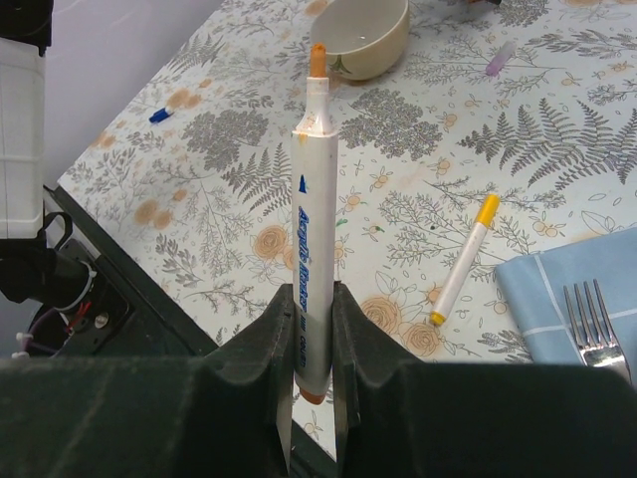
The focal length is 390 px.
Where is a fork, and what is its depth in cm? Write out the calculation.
Position in the image: (600, 351)
Endpoints: (577, 342), (612, 329)
Size in the image = √((612 - 577)² + (342 - 329)²) = 37 px
Real size ≈ 2.5 cm
Distance from the camera = focal length × real size / size in the image = 390 × 2.5 / 37 = 26.4 cm
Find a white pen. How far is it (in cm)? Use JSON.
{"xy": [315, 136], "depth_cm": 9.7}
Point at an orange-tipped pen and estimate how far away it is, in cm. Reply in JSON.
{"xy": [319, 54], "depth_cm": 9.4}
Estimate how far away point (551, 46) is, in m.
0.396
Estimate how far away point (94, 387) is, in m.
0.034
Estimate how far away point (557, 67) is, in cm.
38.1
